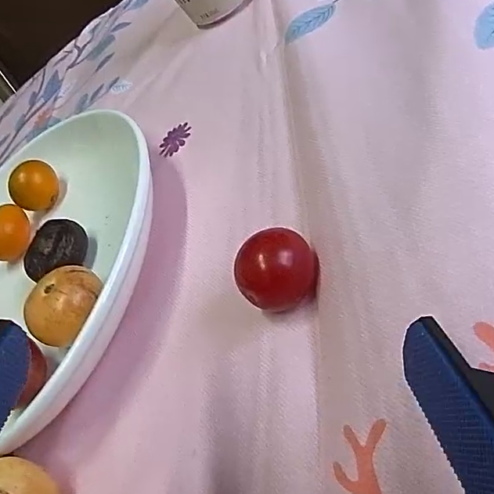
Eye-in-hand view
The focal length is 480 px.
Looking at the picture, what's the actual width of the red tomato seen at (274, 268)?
3.0 centimetres
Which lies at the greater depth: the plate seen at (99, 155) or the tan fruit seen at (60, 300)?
the plate
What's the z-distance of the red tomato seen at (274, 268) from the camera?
16.6 centimetres
